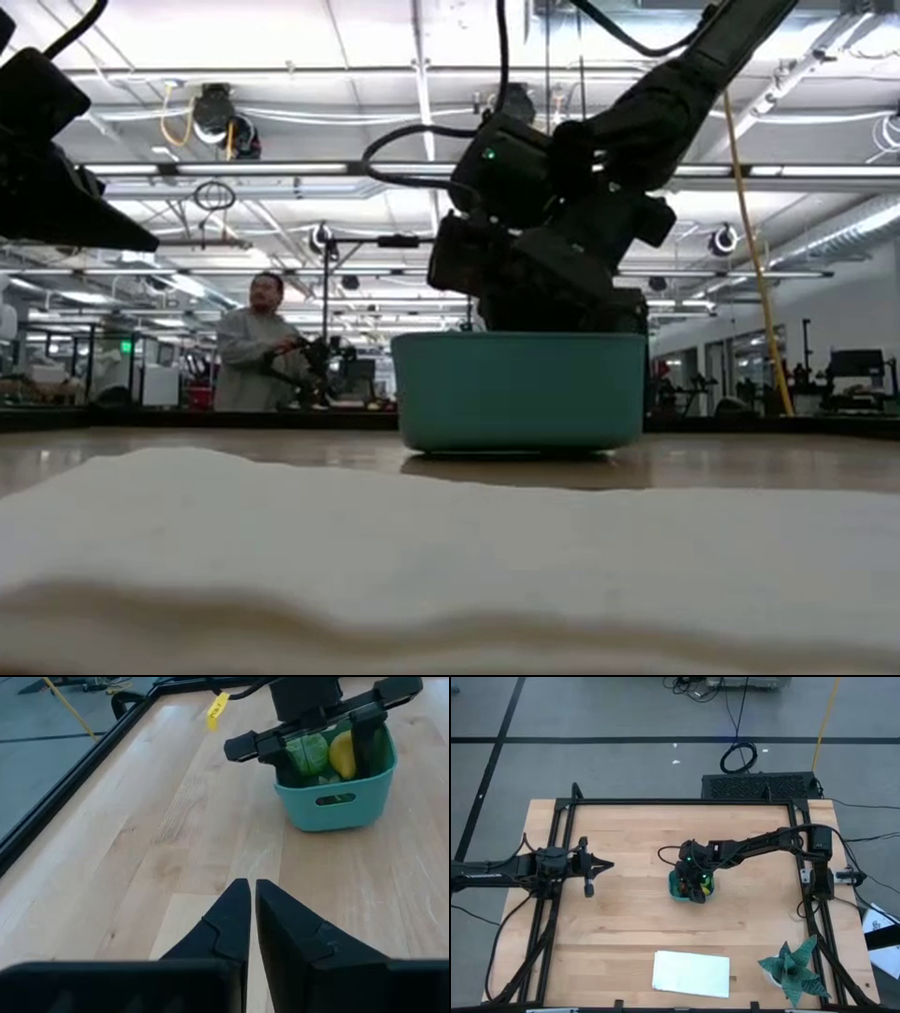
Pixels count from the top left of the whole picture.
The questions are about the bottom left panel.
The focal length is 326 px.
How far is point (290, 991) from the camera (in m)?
0.070
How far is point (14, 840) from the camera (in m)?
0.377
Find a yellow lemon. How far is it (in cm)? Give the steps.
Pixel: (342, 753)
Opposite edges: (330, 757), (354, 754)
Size in pixels = sqrt((354 - 330)^2 + (757 - 754)^2) = 24 px
Real size ≈ 2.3 cm
Depth = focal length * real size / size in pixels = 326 * 2.3 / 24 = 31.2 cm
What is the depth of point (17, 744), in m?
3.224
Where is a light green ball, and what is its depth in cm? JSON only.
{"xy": [308, 756], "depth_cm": 32.7}
